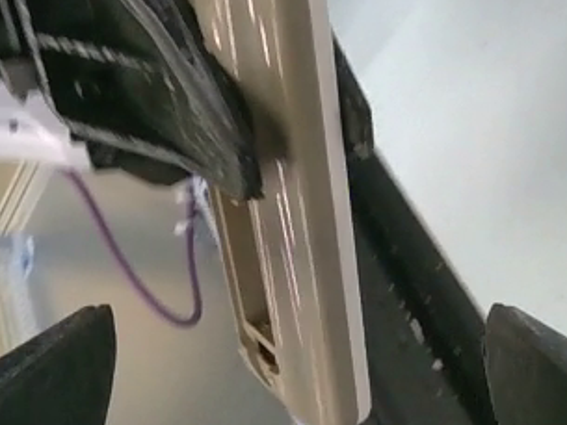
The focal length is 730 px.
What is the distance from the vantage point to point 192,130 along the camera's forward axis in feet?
0.536

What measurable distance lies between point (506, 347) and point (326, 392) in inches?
2.64

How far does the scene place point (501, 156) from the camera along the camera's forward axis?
1.345ft

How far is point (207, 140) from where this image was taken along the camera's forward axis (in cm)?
15.8

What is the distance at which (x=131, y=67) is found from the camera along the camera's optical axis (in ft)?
0.614

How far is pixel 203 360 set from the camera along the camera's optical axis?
23.74 inches

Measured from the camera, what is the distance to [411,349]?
17.42 inches

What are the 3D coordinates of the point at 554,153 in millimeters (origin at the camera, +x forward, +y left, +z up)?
(385, -145, 32)

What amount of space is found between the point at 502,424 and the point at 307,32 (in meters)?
0.087

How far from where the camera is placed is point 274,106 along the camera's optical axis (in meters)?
0.154

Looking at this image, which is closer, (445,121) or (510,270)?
(510,270)

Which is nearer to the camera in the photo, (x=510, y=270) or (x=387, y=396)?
(x=510, y=270)

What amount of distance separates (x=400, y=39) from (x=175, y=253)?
285 millimetres

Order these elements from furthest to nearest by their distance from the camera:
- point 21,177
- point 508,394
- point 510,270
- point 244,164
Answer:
1. point 21,177
2. point 510,270
3. point 244,164
4. point 508,394

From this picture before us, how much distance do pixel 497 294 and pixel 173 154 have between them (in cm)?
27.5

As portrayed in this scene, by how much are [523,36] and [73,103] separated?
11.41 inches

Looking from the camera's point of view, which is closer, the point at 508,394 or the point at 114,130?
the point at 508,394

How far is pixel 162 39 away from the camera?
0.518 ft

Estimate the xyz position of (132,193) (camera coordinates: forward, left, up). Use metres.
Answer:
(0.718, 0.147, 0.018)

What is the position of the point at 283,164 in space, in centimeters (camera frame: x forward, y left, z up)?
(16.0, 0.0, 1.1)

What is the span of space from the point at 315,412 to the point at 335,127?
8.0 centimetres

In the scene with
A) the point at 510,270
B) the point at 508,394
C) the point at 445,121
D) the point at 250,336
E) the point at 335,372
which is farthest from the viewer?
the point at 445,121

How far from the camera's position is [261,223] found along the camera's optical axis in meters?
0.176
